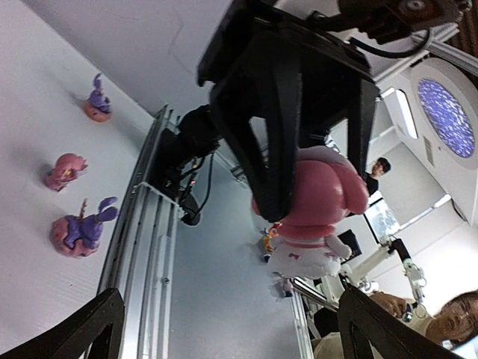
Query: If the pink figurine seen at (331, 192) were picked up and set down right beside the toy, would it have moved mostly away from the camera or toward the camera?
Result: away from the camera
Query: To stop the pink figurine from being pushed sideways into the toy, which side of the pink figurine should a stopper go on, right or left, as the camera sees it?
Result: left
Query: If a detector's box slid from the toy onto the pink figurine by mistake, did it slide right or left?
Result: right
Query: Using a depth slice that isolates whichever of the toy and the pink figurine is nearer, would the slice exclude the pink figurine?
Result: no
